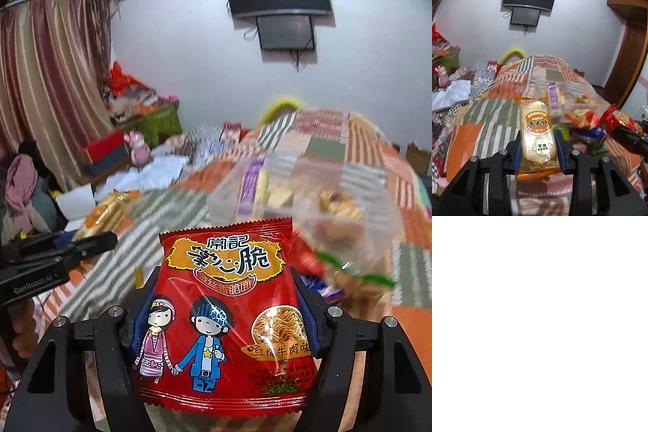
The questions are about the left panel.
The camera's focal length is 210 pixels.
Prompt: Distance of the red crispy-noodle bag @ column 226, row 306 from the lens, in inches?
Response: About 3.3 in.

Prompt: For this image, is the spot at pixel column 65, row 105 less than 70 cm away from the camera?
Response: no

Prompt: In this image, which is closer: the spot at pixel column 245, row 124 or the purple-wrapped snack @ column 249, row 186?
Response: Going with the purple-wrapped snack @ column 249, row 186.

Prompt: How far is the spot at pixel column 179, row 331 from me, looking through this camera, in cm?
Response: Somewhere near 7.5 cm.

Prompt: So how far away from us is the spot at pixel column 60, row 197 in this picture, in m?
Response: The camera is 0.678 m from the spot at pixel column 60, row 197.

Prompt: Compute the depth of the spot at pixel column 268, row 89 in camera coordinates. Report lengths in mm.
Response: Looks like 1348 mm.

